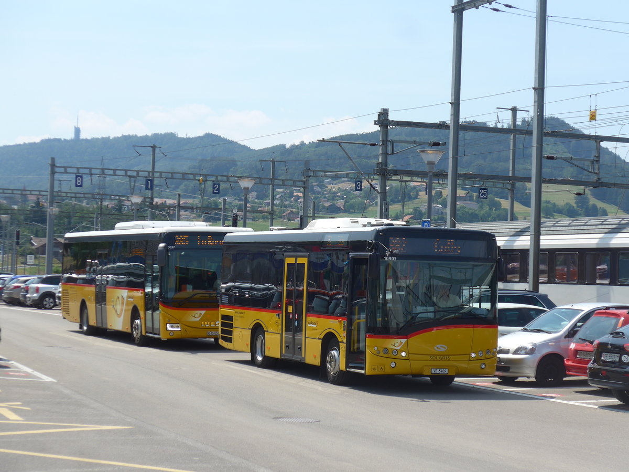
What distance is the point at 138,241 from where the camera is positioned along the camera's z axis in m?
23.2

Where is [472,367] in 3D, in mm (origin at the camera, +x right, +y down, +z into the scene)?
(2751, 2303, 14414)

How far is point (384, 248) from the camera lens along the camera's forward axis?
46.2 feet

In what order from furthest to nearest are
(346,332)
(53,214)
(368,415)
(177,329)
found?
(53,214) > (177,329) > (346,332) > (368,415)

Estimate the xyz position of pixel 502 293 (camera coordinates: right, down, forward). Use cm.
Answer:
(490, 150, 2152)

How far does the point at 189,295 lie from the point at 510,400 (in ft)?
33.4

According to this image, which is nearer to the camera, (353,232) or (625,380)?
(625,380)

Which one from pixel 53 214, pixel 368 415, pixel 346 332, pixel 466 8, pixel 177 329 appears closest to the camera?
pixel 368 415

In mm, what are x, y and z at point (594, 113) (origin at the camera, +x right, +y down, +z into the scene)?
(11692, -5129, 34438)

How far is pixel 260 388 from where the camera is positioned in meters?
14.2

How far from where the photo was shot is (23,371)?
15.7 m

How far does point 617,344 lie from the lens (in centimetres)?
1266

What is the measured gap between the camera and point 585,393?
49.2 feet

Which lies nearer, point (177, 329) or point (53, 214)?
point (177, 329)

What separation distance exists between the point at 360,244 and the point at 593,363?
4.30 meters

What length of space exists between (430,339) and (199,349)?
396 inches

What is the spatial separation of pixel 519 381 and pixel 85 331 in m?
15.8

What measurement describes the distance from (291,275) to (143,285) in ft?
23.9

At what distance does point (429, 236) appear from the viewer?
1441 cm

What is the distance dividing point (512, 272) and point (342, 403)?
23109mm

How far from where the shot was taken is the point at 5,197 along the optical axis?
7431 centimetres

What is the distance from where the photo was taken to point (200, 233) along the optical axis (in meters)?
21.8

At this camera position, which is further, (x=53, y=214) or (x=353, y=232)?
(x=53, y=214)
